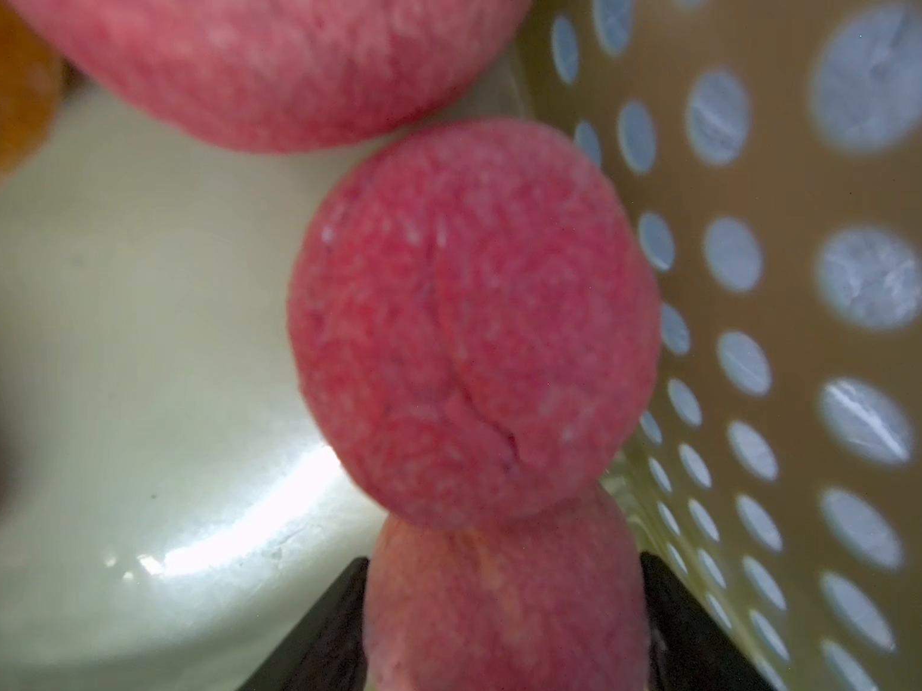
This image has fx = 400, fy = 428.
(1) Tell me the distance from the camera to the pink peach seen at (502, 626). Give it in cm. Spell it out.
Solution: Six centimetres.
